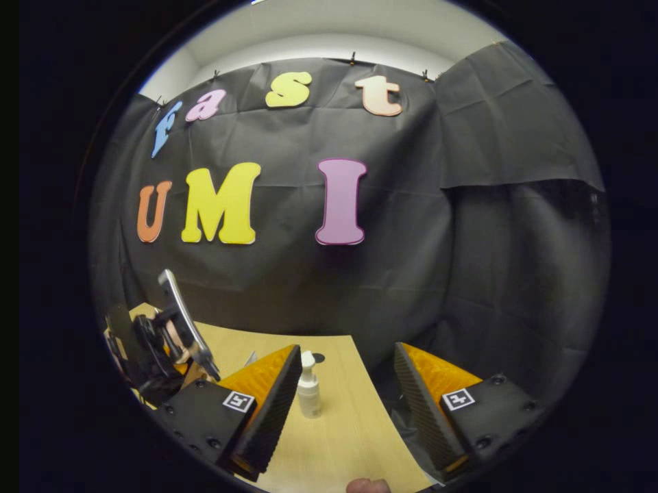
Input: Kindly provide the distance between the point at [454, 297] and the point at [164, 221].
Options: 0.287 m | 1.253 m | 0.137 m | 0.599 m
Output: 1.253 m
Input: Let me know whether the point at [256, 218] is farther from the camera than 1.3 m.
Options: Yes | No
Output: No
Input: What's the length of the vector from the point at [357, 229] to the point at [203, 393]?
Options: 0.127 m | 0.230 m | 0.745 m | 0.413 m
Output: 0.745 m
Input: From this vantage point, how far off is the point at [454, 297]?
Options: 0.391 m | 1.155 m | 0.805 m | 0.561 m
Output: 0.805 m
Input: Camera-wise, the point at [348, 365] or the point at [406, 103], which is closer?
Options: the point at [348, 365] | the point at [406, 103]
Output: the point at [348, 365]
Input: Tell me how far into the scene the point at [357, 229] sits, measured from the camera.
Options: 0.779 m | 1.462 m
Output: 0.779 m
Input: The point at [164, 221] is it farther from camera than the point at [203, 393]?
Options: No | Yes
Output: Yes
